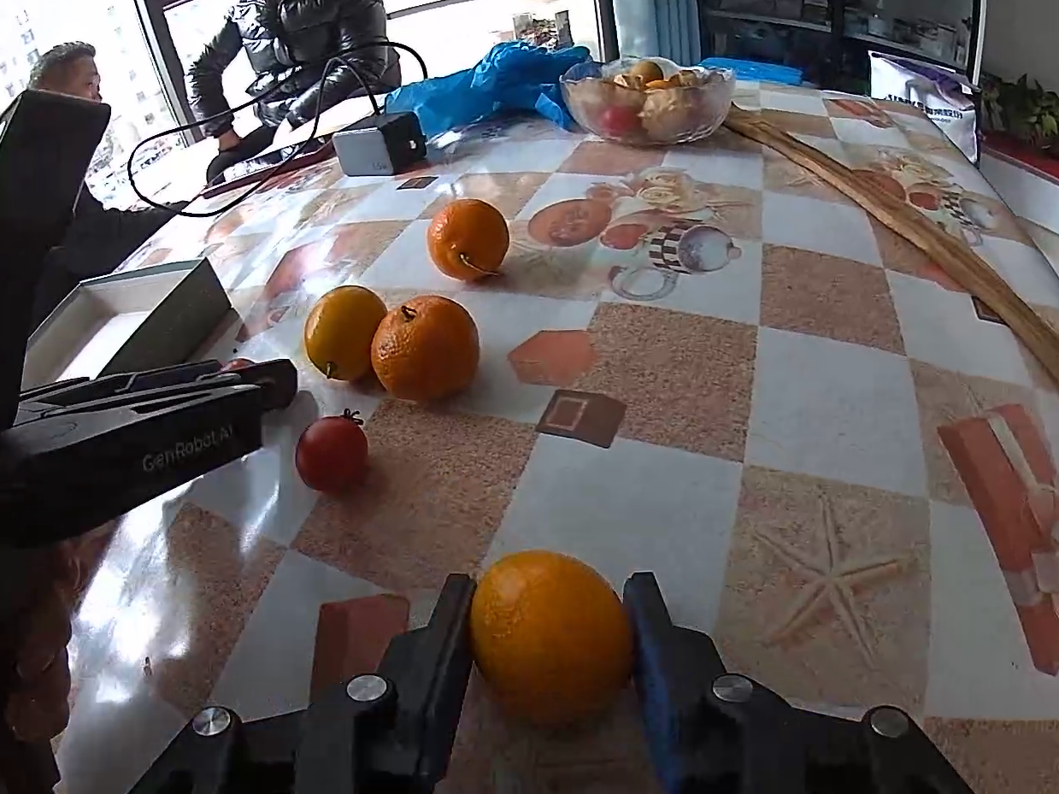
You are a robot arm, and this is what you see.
Where in the image can you see a lone orange? Answer: [467, 238]
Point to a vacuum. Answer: This photo doesn't show any vacuum.
How far from the camera would you say the yellow-orange citrus located at [549, 632] is? Answer in a sentence. Answer: The estimated depth of the yellow-orange citrus located at [549, 632] from the camera is 9.3 cm.
